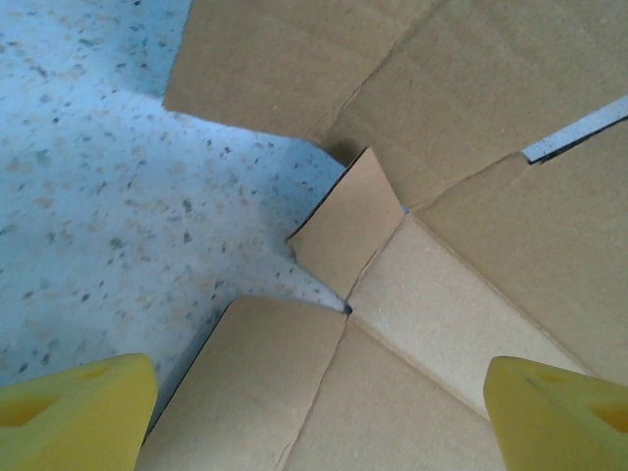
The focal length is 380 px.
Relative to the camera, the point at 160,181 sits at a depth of 13.3 cm.
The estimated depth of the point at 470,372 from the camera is 18.9 cm.
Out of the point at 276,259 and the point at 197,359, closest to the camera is the point at 197,359.
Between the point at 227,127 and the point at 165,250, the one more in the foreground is the point at 165,250.
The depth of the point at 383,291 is 17.2 cm.
